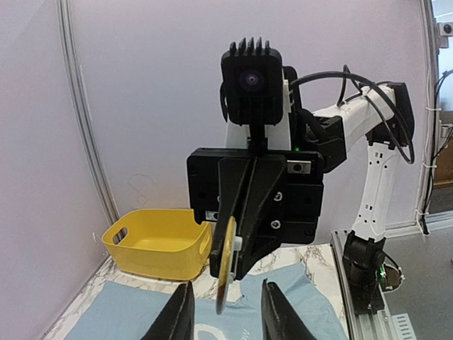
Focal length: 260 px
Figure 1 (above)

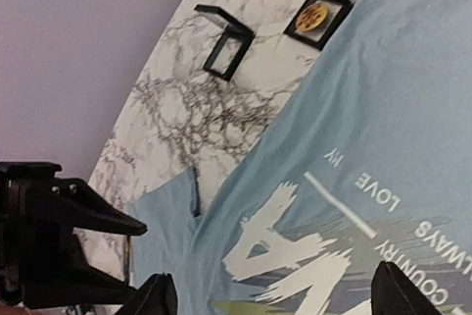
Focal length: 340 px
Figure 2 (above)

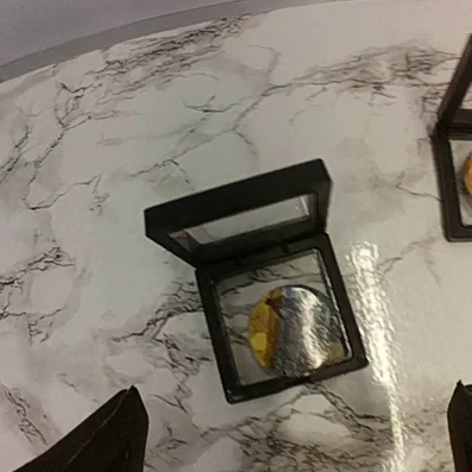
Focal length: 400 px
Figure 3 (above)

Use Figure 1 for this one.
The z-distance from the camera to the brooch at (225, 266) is 110 mm.
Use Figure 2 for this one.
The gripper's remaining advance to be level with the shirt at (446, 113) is 167 mm.
